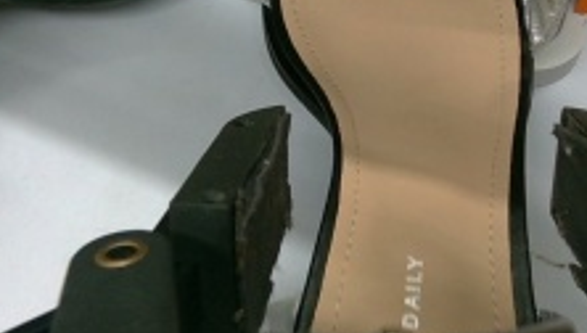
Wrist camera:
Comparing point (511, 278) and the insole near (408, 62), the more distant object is the insole near (408, 62).
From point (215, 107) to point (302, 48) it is 1.7 inches.
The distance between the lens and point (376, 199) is 5.4 inches.
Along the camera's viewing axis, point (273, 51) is 7.1 inches out.
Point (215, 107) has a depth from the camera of 7.9 inches.
